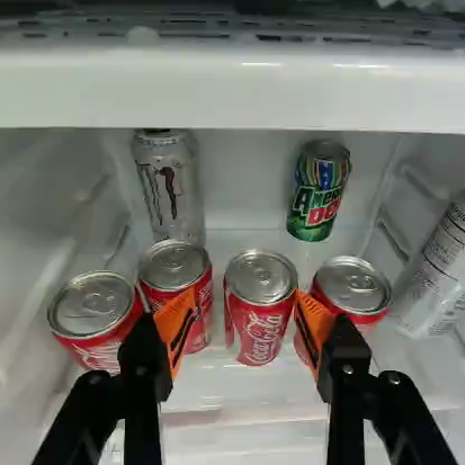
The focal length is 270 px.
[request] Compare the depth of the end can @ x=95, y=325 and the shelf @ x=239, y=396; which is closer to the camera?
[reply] It looks like the end can is nearer.
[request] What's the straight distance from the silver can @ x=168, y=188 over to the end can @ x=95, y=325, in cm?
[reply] ~15.4 centimetres
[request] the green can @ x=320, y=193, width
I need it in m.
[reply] That'd be about 0.060 metres.
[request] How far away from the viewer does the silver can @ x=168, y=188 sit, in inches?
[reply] About 10.8 inches.
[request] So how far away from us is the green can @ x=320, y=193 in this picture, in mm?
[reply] Roughly 320 millimetres.
